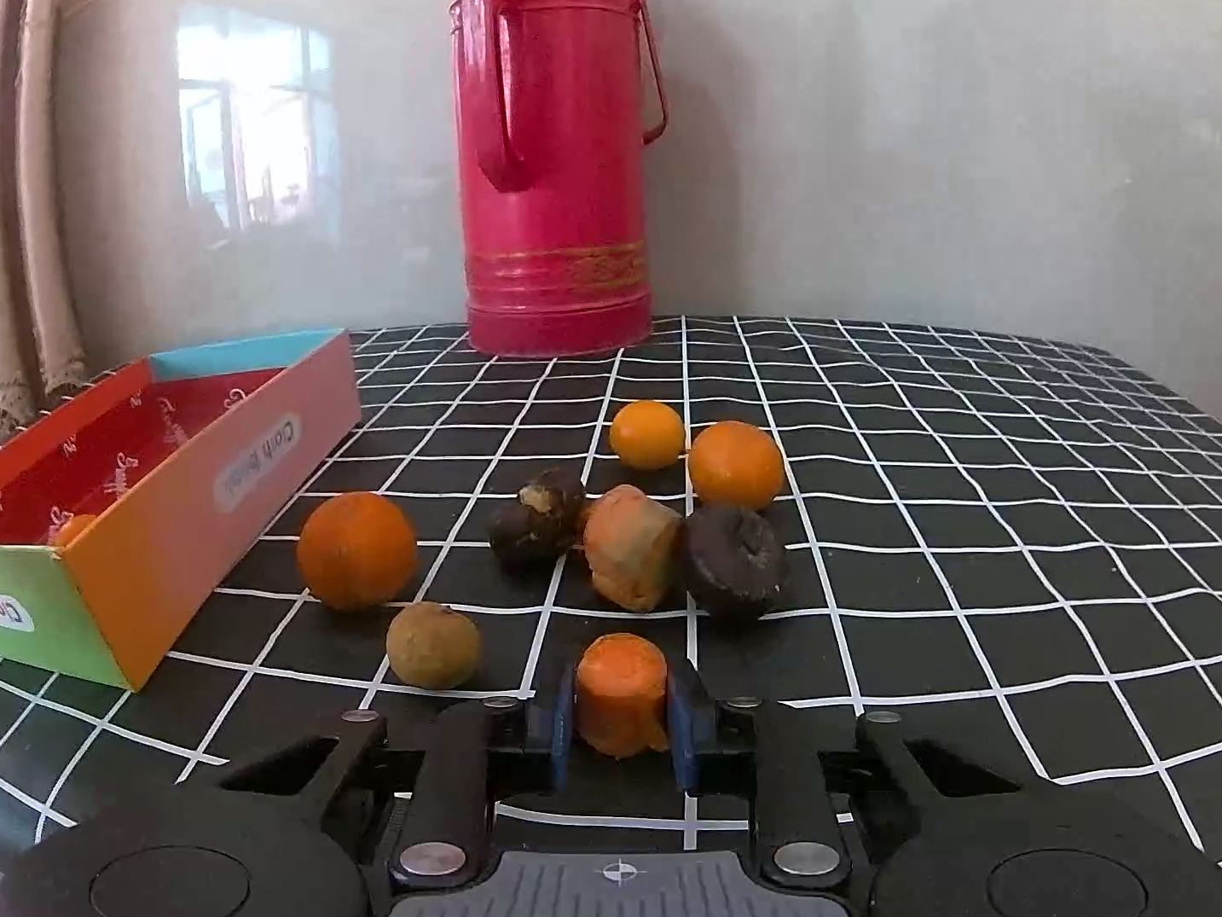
Question: If you extend the line from the red thermos through the big orange at (355, 548) beyond the big orange at (355, 548), does it keep heading left or right horizontally?
Answer: Left

Question: If you nudge a selection box from the pale cut chunk to the big orange at (355, 548) on this image using arrow keys, do you press left or right?
Answer: Left

Question: To wedge a folded napkin into the gap between the pale cut chunk and the brownish round fruit at (434, 645), which side of the pale cut chunk should it go against, from the camera's view: left or right?
Answer: Left

Question: Applying a synthetic depth-of-field filter focused right near the lens, which would lose less detail, the brownish round fruit at (434, 645) or the red thermos?
Answer: The brownish round fruit

Question: Should the photographer's focus distance for the brownish round fruit at (434, 645) be set nearer or farther compared with that for the red thermos?
Answer: Nearer

